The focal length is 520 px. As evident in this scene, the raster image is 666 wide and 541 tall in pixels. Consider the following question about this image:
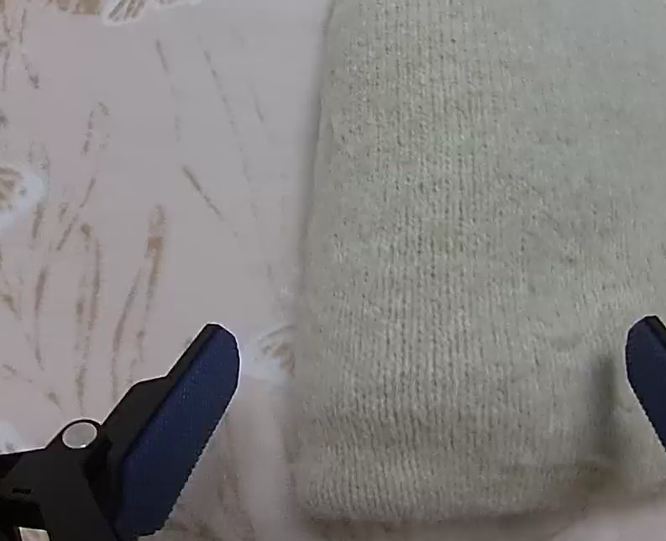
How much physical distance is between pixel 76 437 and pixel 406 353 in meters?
0.081

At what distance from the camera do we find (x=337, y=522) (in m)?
0.163

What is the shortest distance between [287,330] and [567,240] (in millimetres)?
98

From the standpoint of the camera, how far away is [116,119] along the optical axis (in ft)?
0.645

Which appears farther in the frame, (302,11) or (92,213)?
(302,11)

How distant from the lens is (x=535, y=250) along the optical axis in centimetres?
13.9

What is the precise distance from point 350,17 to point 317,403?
13.1 cm

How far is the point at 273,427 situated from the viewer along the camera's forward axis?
0.171 m

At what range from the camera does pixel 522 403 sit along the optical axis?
12.4cm

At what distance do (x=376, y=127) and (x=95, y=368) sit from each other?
128mm

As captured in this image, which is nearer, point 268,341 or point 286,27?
point 268,341

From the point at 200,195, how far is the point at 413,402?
113mm

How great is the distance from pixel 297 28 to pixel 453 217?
0.432 feet

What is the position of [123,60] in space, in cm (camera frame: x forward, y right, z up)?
(20.5, -9.7, 8.7)

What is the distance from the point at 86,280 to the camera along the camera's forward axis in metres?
0.178

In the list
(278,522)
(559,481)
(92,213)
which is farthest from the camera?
(92,213)

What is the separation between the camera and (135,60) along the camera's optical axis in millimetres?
205

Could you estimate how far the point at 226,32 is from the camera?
21.3 cm

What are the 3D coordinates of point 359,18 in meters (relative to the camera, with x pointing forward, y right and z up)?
(0.168, 0.007, 0.088)

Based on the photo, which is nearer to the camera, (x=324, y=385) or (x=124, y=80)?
(x=324, y=385)

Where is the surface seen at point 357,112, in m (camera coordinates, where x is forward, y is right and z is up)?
(0.156, 0.007, 0.049)

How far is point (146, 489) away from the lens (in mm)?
79

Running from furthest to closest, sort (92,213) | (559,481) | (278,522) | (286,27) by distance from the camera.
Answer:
(286,27), (92,213), (278,522), (559,481)
